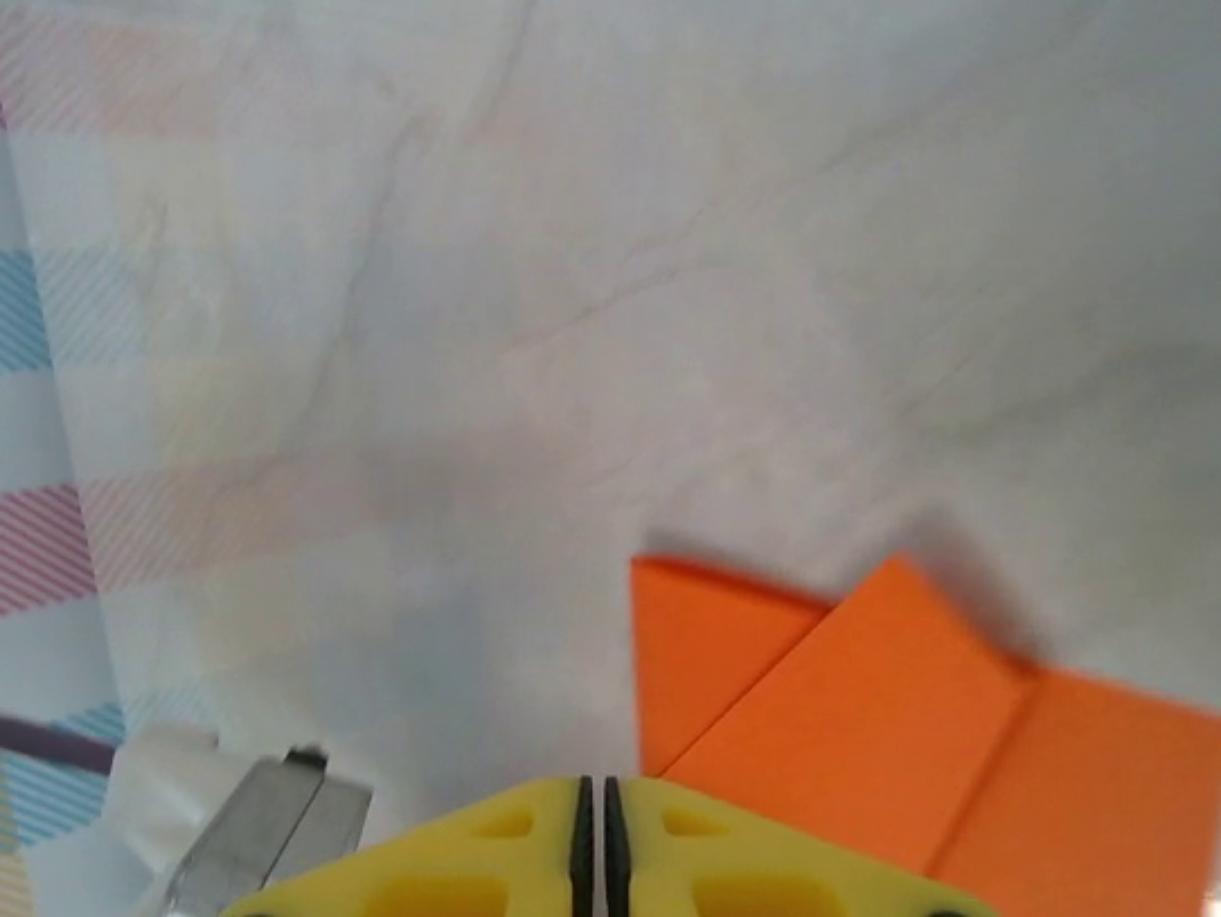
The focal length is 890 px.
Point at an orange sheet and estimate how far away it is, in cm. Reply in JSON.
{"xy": [1057, 794], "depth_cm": 11.3}
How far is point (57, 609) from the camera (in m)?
0.649
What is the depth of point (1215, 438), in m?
0.093
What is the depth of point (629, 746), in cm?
18.0
